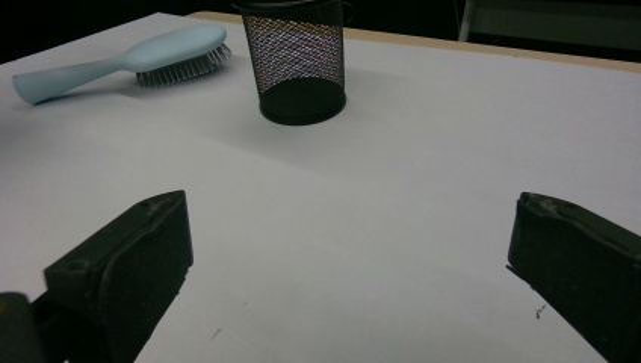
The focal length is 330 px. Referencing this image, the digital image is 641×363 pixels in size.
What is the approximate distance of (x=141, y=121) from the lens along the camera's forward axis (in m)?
0.314

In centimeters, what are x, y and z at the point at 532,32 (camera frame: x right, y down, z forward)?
(91.0, -63.4, 139.3)

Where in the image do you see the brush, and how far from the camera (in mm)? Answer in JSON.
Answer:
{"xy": [142, 56], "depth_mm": 343}

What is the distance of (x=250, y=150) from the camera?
26.7cm

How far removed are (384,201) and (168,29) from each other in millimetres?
494

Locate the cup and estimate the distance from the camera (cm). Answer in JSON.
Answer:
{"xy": [298, 64], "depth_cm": 25.4}

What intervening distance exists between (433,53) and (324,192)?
10.04 inches

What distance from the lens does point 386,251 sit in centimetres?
18.6

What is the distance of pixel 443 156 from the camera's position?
0.244 metres

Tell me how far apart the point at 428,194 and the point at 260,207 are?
0.111m

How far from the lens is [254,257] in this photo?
0.189 m

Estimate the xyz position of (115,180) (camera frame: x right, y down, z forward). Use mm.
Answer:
(-157, 0, 251)

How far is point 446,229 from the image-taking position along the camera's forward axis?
0.194 m

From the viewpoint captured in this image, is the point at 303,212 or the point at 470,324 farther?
the point at 303,212

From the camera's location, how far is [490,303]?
0.159 m

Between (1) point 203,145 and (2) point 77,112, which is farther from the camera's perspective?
(2) point 77,112

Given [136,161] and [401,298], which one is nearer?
[401,298]

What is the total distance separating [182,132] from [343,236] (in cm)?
18.7

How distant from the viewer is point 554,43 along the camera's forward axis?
1.449 metres
